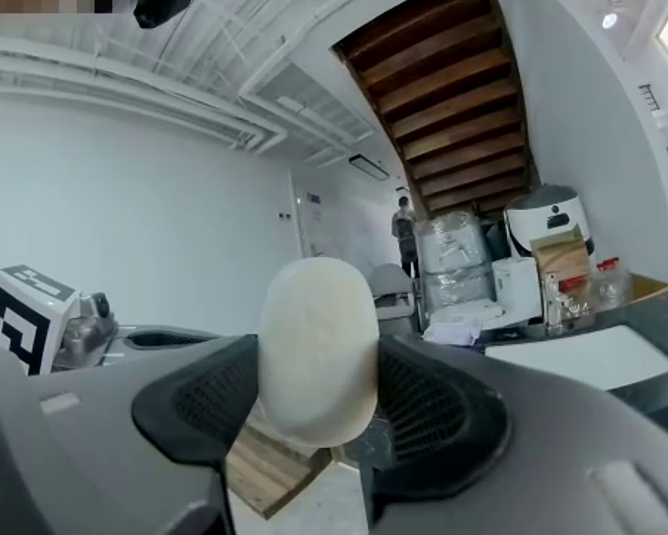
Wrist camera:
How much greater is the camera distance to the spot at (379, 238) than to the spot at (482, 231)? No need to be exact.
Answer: 267 cm
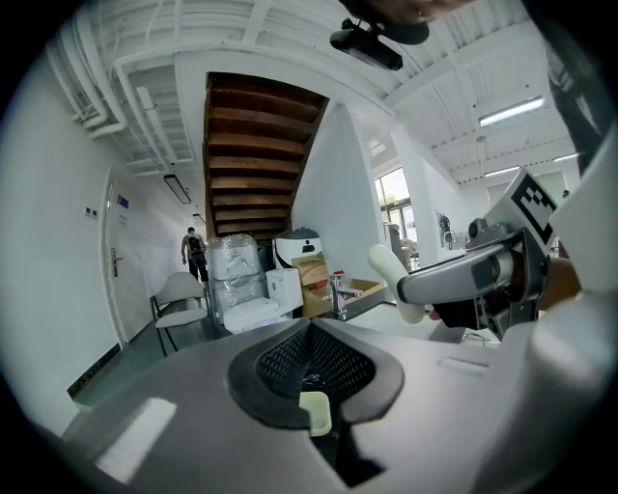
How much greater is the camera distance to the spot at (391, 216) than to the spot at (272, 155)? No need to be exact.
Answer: 435 cm
